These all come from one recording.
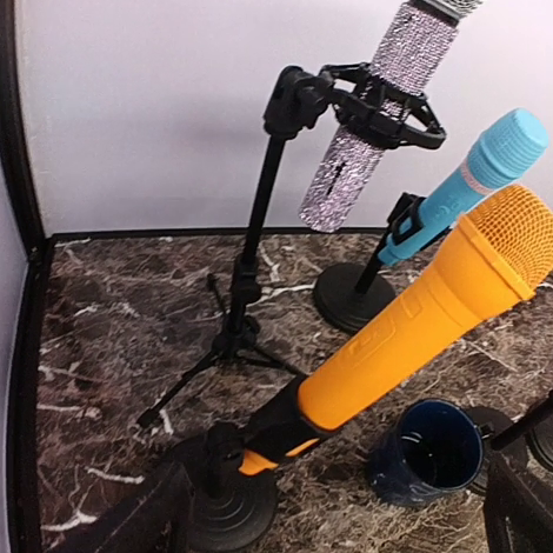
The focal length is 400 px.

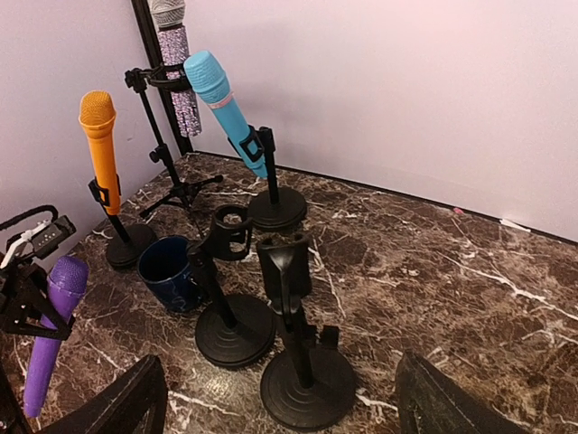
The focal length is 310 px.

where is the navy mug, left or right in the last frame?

left

